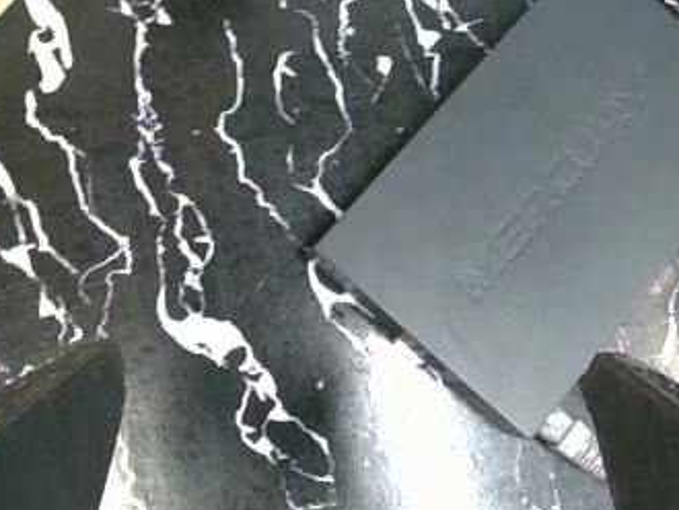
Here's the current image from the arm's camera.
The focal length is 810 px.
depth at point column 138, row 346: 28.2 cm
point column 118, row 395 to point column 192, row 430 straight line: 13.9 cm
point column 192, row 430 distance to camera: 28.1 cm
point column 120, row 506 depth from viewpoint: 27.4 cm
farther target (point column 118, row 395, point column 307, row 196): point column 307, row 196
